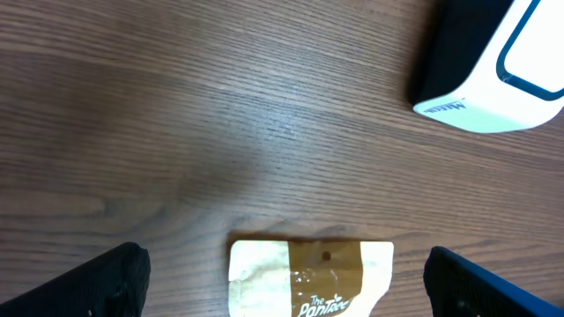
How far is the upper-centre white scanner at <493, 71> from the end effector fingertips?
Estimated at 183 millimeters.
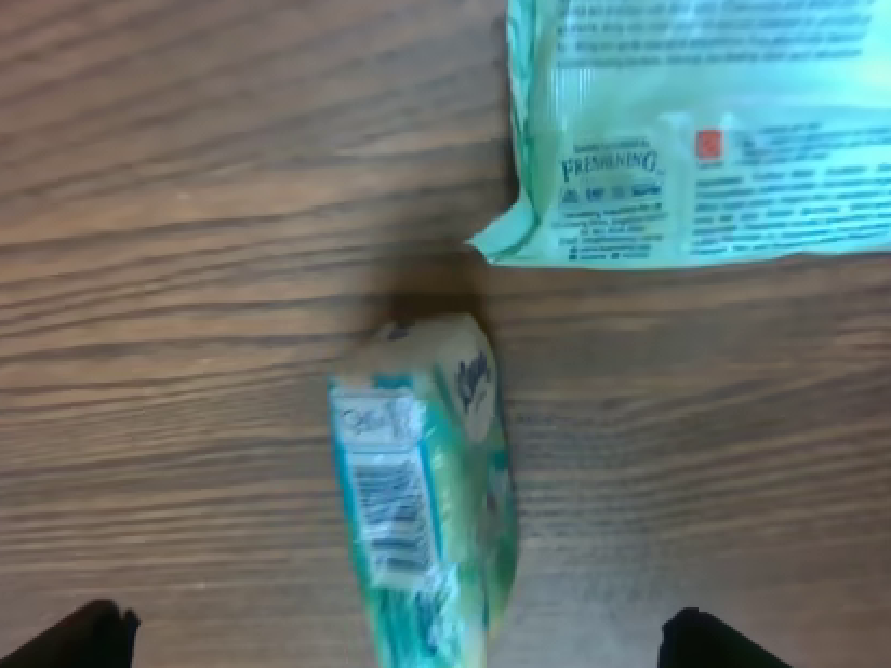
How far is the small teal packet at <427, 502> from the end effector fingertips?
Estimated at 48 millimeters.
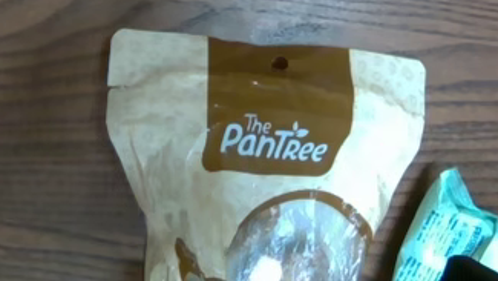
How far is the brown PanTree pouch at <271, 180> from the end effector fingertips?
Estimated at 139 millimeters.
